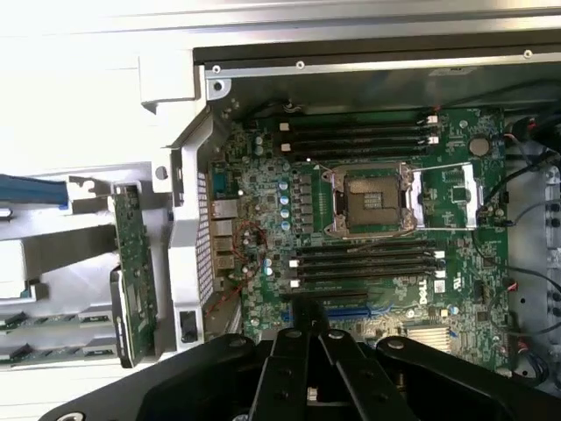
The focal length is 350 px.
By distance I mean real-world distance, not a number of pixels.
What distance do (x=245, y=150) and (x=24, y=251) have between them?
206 millimetres

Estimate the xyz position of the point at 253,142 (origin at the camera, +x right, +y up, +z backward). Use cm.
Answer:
(-2.7, 7.4, -35.4)

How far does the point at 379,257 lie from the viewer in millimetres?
359

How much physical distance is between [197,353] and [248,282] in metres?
0.265

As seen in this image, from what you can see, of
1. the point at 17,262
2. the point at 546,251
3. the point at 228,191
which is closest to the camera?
the point at 17,262

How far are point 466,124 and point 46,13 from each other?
459 mm

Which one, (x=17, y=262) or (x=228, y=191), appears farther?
(x=228, y=191)

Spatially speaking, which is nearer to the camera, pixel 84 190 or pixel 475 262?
pixel 84 190

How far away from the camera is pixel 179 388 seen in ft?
0.282

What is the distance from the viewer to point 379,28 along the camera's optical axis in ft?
1.212

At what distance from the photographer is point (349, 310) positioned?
1.183ft

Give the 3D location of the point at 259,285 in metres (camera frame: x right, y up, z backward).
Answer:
(-0.021, -0.074, -0.361)

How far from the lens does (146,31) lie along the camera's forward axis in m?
0.367

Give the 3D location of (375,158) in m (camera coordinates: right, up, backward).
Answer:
(0.099, 0.058, -0.356)

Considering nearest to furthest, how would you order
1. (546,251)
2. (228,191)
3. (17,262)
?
1. (17,262)
2. (228,191)
3. (546,251)

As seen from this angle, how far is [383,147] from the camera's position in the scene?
355 millimetres

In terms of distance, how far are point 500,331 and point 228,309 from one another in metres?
0.293

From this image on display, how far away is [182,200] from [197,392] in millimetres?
151

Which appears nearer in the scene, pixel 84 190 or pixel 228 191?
pixel 84 190

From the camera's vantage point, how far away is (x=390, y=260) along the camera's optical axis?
14.18 inches

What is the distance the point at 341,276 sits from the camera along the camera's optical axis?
0.358 metres

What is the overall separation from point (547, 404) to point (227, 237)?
0.288 metres

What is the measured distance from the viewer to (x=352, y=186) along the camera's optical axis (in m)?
0.355
